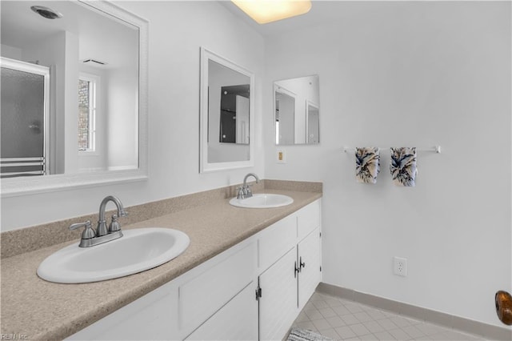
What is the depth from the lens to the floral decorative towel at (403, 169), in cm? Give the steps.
Edge pixels: (403, 147), (403, 186)
Physical span across the view: about 27.3 cm
Span in pixels = 186 - 147 = 39 px
Focal length: about 270 px
Depth = focal length * physical span / span in pixels = 270 * 27.3 / 39 = 189.0 cm
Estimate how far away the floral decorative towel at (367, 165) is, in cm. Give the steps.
Edge pixels: (367, 147), (367, 183)
Physical span across the view: about 26.6 cm
Span in pixels = 183 - 147 = 36 px
Depth = focal length * physical span / span in pixels = 270 * 26.6 / 36 = 199.5 cm
